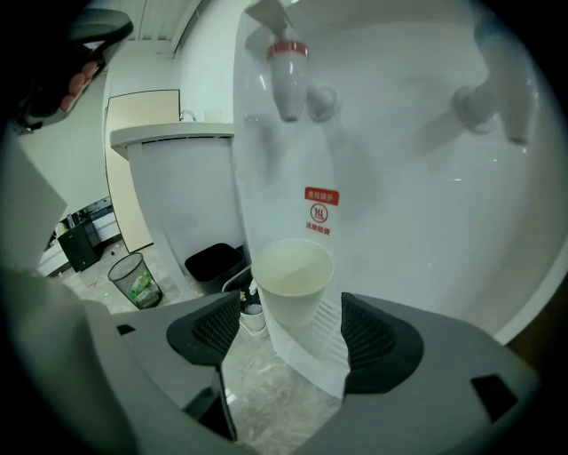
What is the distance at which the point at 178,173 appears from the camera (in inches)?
16.87

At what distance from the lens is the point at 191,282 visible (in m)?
0.53

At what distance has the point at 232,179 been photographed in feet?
2.00

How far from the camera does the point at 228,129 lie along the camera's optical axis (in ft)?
1.50

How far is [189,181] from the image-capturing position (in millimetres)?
471

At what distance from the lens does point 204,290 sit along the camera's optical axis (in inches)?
18.82

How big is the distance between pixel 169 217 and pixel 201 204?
5.63 inches

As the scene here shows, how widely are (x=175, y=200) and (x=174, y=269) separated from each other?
11.65 inches

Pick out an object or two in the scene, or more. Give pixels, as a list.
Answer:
- pale paper cup (294, 275)
- water dispenser (399, 195)
- red-capped tap (288, 76)

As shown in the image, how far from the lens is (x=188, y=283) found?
524 mm

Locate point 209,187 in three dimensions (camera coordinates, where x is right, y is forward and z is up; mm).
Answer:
(-339, 543, 173)

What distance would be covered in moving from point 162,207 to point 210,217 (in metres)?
0.22

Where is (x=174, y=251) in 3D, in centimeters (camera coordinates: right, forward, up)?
(-49.3, 49.1, -11.3)

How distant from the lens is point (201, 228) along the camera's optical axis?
0.57 m
